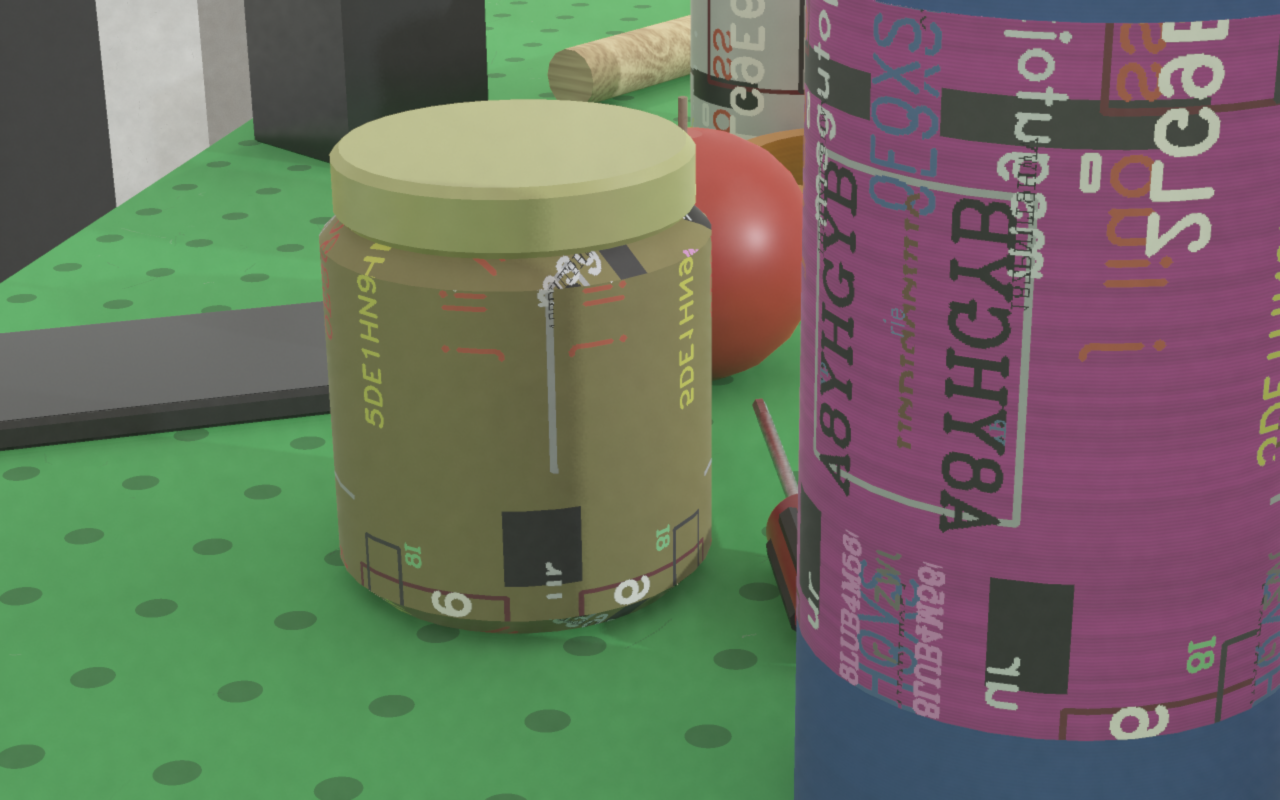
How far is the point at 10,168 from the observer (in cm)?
230.8

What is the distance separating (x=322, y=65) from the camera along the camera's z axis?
822mm

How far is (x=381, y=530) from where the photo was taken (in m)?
0.470

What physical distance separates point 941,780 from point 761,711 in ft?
0.277

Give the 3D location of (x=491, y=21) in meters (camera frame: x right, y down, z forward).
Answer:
(-0.073, -0.187, 1.084)

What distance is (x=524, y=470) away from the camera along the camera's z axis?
17.80 inches

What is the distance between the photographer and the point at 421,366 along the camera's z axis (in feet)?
1.470

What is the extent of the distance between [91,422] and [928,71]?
0.320m

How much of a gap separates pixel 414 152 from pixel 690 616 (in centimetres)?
11.7

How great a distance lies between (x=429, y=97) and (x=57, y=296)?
0.663 feet

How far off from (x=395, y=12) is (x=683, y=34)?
166mm

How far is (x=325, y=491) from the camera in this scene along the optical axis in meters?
0.545

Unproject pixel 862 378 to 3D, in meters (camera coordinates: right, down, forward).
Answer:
(0.035, -0.003, 0.347)

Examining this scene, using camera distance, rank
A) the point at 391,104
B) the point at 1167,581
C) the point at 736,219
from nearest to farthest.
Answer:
the point at 1167,581 → the point at 736,219 → the point at 391,104

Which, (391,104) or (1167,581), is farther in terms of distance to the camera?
(391,104)

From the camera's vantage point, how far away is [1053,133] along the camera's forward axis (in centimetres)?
31.5

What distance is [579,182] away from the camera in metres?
0.439

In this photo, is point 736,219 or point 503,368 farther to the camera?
point 736,219

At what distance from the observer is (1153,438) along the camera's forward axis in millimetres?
331

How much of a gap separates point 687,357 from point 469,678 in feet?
0.268

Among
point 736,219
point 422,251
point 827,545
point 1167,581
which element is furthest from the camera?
point 736,219

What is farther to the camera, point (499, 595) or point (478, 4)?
point (478, 4)

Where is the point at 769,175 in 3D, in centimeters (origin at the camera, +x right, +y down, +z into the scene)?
(3.5, -6.0, 58.8)
